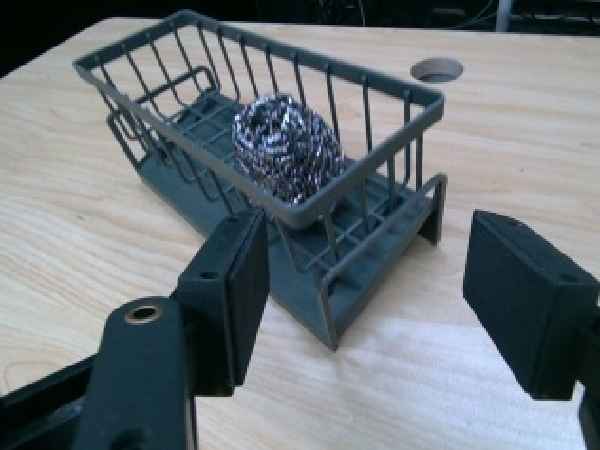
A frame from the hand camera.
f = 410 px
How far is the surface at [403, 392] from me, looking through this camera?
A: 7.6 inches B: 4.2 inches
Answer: A
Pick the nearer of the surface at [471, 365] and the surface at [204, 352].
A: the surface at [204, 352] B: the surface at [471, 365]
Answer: A
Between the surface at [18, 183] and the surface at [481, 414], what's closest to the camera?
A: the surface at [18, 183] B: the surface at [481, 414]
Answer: B
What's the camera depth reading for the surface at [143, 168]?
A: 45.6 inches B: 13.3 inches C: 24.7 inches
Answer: B
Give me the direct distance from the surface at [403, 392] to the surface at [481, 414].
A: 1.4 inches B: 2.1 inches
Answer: A
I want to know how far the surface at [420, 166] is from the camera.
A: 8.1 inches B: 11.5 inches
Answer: A
